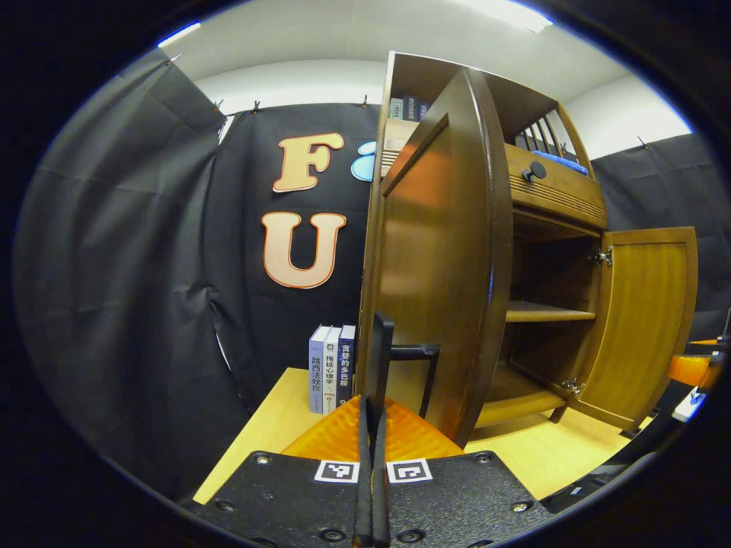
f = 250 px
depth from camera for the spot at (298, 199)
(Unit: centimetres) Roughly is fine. 26 centimetres
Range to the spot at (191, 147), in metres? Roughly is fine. 0.21 metres
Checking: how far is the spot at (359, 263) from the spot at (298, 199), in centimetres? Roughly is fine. 11 centimetres
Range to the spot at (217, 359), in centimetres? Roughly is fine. 25 centimetres
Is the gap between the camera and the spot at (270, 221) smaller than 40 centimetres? yes
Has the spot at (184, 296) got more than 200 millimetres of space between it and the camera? yes
